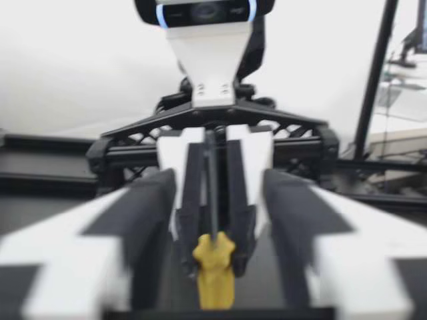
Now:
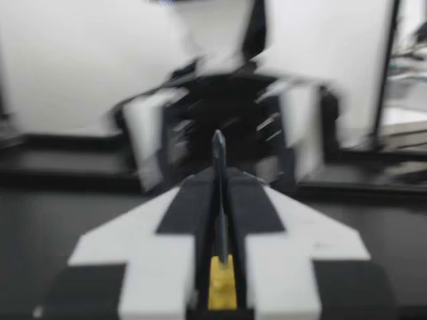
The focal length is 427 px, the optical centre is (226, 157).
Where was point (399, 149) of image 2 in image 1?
[383, 158]
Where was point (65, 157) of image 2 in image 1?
[47, 159]
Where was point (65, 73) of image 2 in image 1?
[49, 73]
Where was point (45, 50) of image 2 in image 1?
[29, 49]
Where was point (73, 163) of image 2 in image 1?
[55, 165]
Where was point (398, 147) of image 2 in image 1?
[382, 156]
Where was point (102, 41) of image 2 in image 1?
[87, 41]
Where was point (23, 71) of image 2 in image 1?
[5, 70]
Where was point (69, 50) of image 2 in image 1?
[54, 50]
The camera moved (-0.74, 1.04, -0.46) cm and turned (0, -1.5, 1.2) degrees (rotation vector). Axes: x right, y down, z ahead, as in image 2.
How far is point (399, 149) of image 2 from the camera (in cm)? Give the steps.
Match in image 1: (383, 158)
Lens distortion: small
Without the rotation = (383, 158) rotated by (0, 1.5, -1.2) degrees = (396, 155)
Disparity in y = 155 − 149 = 6 px, too small to triangulate
Estimated depth ≈ 85.8 cm
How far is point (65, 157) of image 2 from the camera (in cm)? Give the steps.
Match in image 1: (47, 159)
Lens distortion: small
Without the rotation = (47, 159) rotated by (0, 1.5, -1.2) degrees = (60, 163)
Disparity in y = 163 − 157 = 6 px, too small to triangulate
Estimated depth ≈ 77.6 cm
